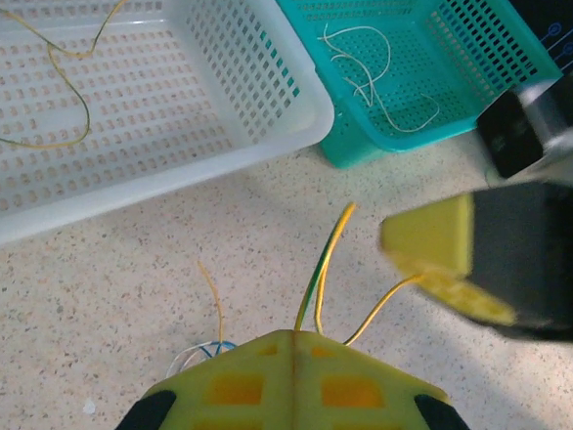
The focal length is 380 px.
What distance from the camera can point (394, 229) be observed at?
164 mm

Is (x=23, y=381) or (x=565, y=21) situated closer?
(x=23, y=381)

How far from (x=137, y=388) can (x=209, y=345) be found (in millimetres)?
58

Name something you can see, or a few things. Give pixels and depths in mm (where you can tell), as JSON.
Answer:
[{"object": "white basket", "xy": [250, 77], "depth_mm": 351}, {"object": "yellow cable", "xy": [326, 261]}, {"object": "whitish strand", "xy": [367, 72]}, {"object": "teal basket", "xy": [484, 38], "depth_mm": 521}, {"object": "yellow-tan strand", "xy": [66, 81]}]

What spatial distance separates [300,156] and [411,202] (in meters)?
0.140

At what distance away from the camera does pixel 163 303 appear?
300 mm

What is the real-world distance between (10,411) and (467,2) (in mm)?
666

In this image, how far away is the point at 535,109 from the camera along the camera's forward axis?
182mm

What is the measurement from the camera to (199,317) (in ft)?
1.001

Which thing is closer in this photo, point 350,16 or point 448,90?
point 350,16

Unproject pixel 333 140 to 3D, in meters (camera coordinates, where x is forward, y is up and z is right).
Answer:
(0.381, 0.075, 0.047)

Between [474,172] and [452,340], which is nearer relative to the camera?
[452,340]

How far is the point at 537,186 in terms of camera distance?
154 mm

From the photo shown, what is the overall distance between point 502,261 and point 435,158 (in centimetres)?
36.4

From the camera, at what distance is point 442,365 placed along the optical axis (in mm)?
366

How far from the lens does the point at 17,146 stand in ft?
0.984

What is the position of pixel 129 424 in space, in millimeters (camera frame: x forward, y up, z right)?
(55, -31, -23)

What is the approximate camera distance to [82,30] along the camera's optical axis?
14.23 inches
